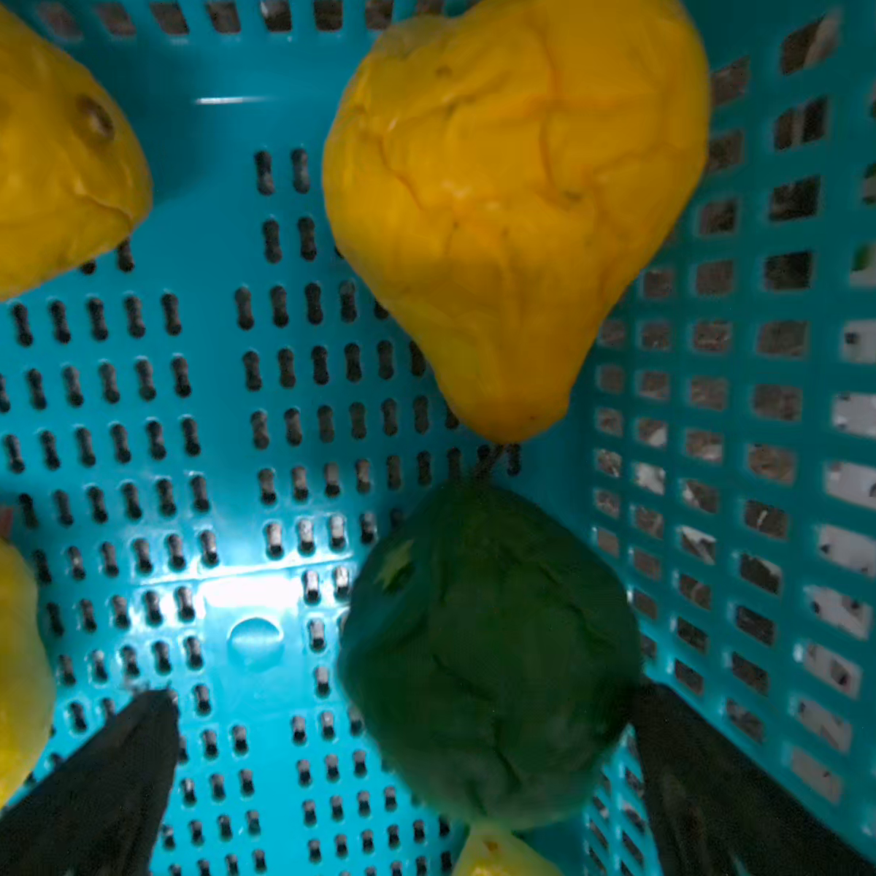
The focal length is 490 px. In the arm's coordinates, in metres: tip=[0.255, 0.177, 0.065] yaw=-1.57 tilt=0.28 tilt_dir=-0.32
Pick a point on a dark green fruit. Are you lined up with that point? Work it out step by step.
Dark green fruit: pixel (489, 651)
Where the gripper would land: (400, 713)
Gap right in the image ≈ 0.017 m
Gap up in the image ≈ 0.012 m
Image right, in the arm's axes = (cos(yaw), sin(yaw)) = (cos(-1.57), sin(-1.57)) = (0.001, -1.000)
Image up, in the arm's axes = (-sin(yaw), cos(yaw)) = (1.000, 0.001)
Move = gap right · image right + gap up · image up = 0.017 · (0.001, -1.000) + 0.012 · (1.000, 0.001) = (0.012, -0.017) m
New position = tip + move = (0.255, 0.177) + (0.012, -0.017) = (0.267, 0.160) m
Length of the move = √(0.012² + (-0.017)²) = 0.021 m
Lined up (within 0.02 m)? 0.021 ≥ 0.02, so no
